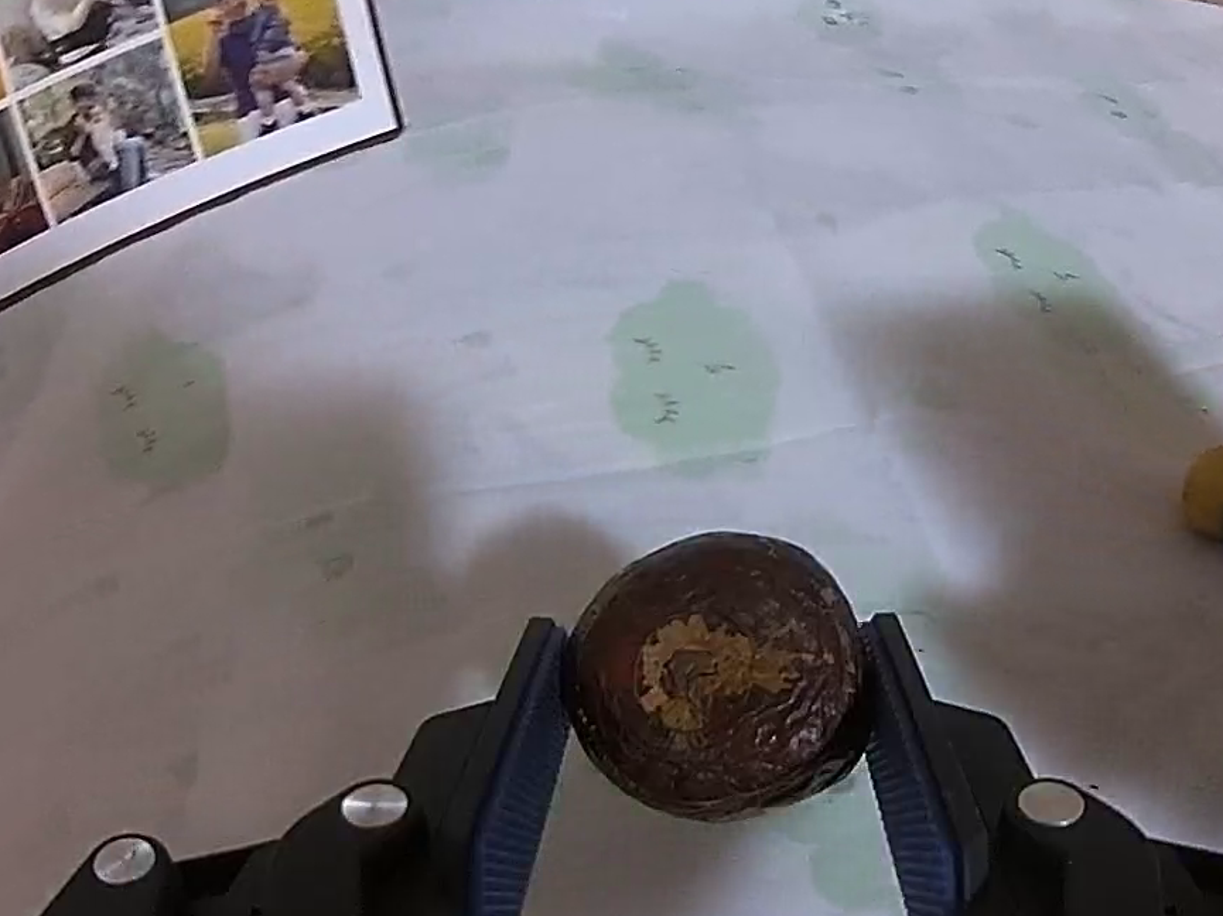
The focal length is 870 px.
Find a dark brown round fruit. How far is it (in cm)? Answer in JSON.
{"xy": [717, 660], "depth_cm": 10.7}
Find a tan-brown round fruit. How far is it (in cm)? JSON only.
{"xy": [1219, 475], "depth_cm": 18.5}
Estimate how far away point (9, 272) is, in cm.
24.7
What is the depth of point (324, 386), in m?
0.224
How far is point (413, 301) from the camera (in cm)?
25.0
